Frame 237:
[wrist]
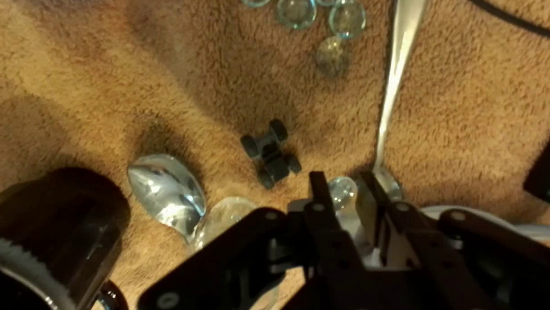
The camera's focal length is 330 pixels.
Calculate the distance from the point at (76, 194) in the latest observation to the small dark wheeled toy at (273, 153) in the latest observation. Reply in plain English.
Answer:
About 10.7 cm, straight-line.
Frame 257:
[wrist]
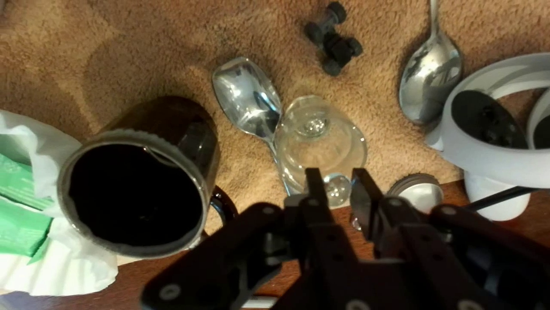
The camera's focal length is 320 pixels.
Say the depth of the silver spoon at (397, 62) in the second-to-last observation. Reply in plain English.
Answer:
Maybe 17.8 cm.
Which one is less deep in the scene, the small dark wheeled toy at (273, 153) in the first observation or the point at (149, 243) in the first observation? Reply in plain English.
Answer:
The small dark wheeled toy at (273, 153) in the first observation is nearer.
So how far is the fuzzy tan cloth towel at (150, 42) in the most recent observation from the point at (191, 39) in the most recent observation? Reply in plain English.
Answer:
approx 2.6 cm
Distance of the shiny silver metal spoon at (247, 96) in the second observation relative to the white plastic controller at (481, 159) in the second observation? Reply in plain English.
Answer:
Close to 14.2 cm.
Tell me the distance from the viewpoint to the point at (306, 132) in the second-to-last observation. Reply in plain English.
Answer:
I'd say 19.6 cm.
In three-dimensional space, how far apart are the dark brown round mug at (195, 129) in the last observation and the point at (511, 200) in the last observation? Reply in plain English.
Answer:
Roughly 23.9 cm in a straight line.
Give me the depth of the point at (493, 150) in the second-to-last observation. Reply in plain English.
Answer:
20.0 cm.
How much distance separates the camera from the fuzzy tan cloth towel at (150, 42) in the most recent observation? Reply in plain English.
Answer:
The camera is 20.2 cm from the fuzzy tan cloth towel at (150, 42) in the most recent observation.
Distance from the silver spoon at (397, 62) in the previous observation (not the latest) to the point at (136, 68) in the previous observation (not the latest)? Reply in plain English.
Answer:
About 14.0 cm, straight-line.
